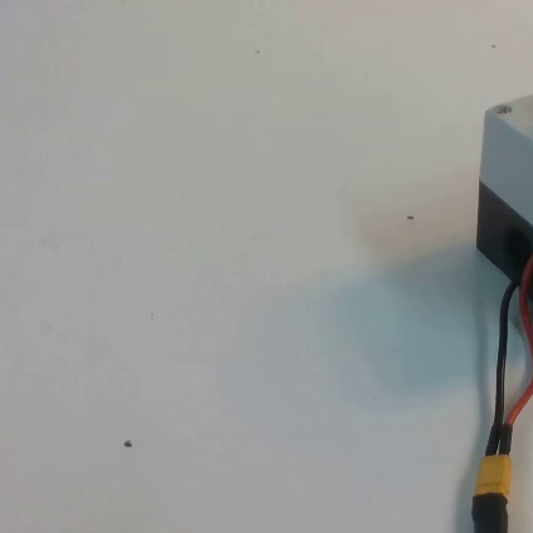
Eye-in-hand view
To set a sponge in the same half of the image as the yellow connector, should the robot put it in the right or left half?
Right
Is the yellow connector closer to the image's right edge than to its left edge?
Yes
